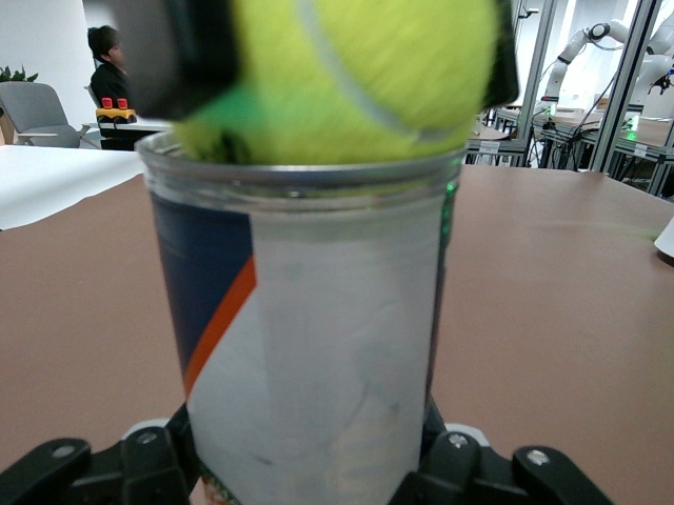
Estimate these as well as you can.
### Compute the x-y correction (end-effector frame, no approach) needed to point the gripper at the upright tennis ball can at pixel (x=316, y=347). Answer in cm.
Right by 0.6 cm, then up by 5.0 cm

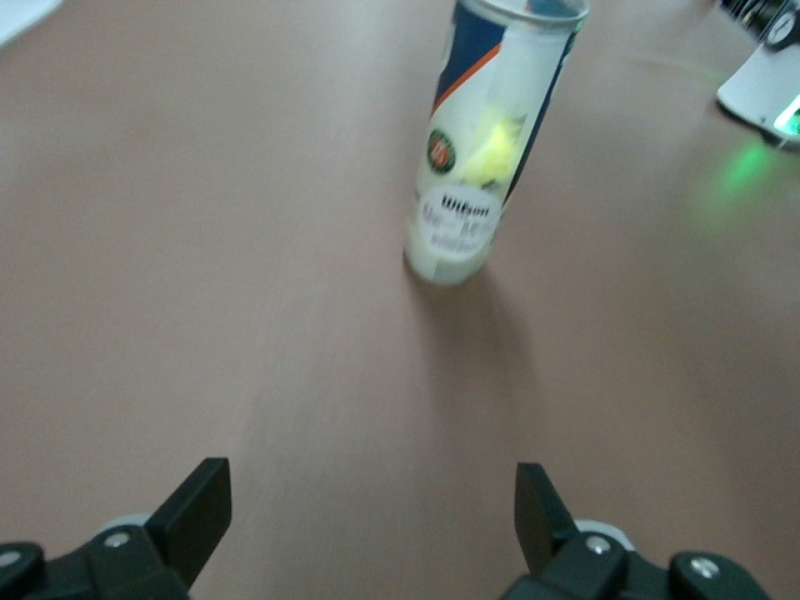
### Compute the x-y correction (end-effector frame, no approach) needed to point the gripper at the can at pixel (x=465, y=230). Answer in cm.
Right by 5.5 cm, then up by 10.0 cm

